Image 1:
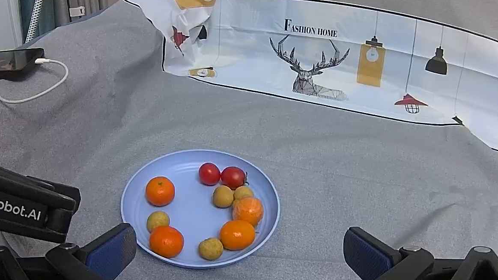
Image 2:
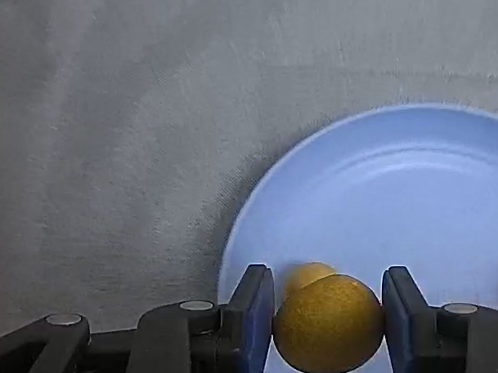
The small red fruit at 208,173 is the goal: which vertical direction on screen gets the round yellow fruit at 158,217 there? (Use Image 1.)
up
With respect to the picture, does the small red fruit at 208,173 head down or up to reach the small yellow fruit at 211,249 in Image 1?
down
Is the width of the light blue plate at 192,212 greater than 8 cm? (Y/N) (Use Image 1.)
Y
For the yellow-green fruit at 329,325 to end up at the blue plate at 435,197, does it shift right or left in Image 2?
right
